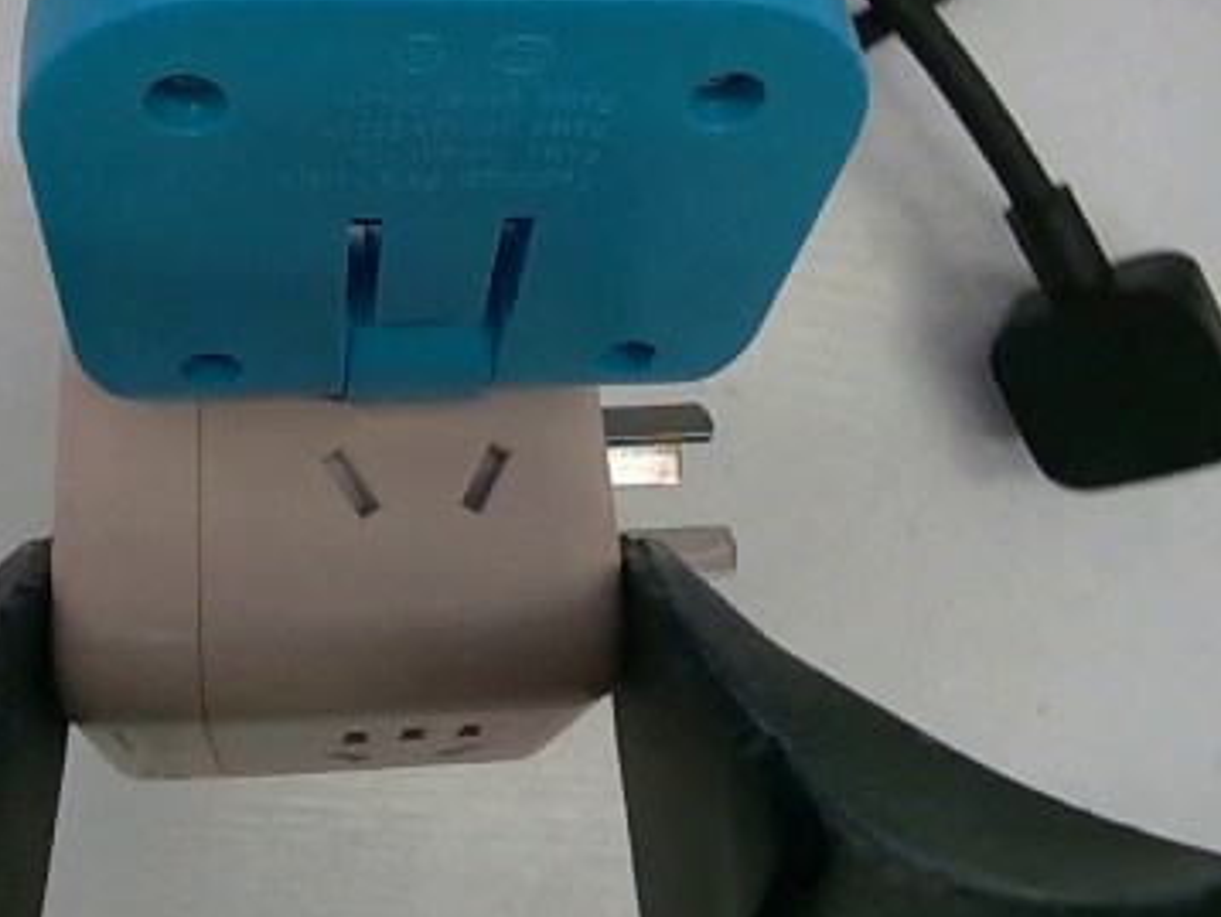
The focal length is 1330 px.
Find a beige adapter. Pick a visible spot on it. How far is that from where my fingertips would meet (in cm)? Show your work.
Where the fingertips would meet: at (357, 558), depth ≈ 14.8 cm
Beige adapter: at (298, 584), depth ≈ 12.9 cm
Ahead = object depth − fingertip depth = 12.9 − 14.8 = -1.9 cm
Right of the fingertips ≈ -0.5 cm
Down from the fingertips ≈ -0.1 cm
Straight-line distance = √(ahead² + right² + down²) = √((-1.9)² + (-0.5)² + (-0.1)²) = 2.0 cm
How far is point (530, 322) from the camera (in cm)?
11.9
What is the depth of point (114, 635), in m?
0.127
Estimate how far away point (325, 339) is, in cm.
12.0
